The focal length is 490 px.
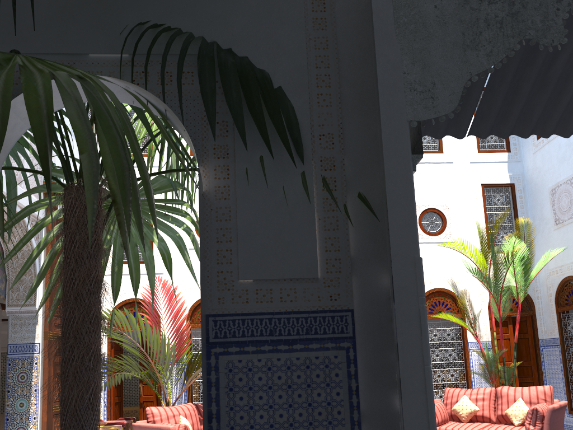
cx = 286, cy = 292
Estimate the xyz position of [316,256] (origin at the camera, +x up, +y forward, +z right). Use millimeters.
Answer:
(116, 1589, 99)

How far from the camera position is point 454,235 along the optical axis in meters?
6.53

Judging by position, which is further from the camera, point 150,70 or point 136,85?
point 150,70

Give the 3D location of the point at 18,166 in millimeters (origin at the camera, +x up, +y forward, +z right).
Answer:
(650, 2521, -1377)

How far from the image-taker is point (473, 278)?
6.47 meters

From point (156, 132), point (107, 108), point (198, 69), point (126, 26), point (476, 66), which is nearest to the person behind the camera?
point (107, 108)

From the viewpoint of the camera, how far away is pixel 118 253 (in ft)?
9.53

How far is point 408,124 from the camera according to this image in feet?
4.54

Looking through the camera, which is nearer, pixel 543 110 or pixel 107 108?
pixel 107 108

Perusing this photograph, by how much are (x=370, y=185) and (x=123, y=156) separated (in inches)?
32.3

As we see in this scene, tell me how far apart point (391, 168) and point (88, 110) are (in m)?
1.38

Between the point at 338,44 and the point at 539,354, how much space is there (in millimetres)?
5840

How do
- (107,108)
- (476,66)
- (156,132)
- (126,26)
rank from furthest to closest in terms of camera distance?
(156,132)
(126,26)
(476,66)
(107,108)

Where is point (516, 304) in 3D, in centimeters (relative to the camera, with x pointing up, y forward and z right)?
(-16, 649, 305)

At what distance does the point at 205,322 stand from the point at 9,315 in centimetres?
348

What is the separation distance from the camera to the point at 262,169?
159 centimetres

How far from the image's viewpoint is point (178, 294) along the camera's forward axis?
5516mm

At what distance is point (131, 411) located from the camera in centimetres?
747

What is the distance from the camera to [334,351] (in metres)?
1.55

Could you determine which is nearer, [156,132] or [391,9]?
[391,9]

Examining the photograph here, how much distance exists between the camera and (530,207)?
664 cm

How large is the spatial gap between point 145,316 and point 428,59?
384cm

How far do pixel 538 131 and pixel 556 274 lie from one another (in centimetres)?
420
